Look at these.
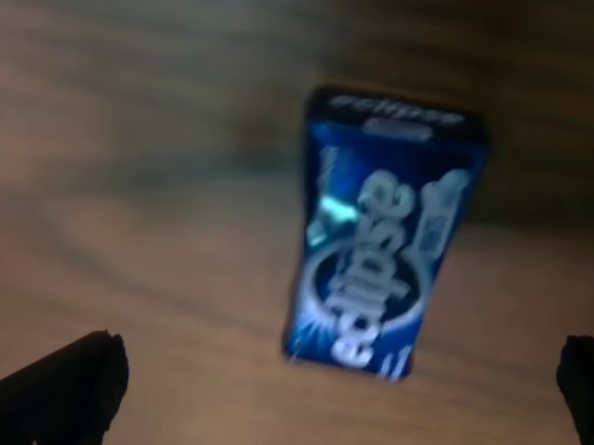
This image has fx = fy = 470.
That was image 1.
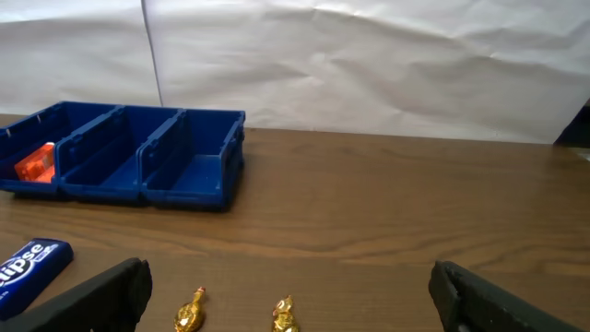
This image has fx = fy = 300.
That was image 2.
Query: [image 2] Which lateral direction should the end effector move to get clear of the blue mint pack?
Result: right
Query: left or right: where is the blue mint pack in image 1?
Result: right
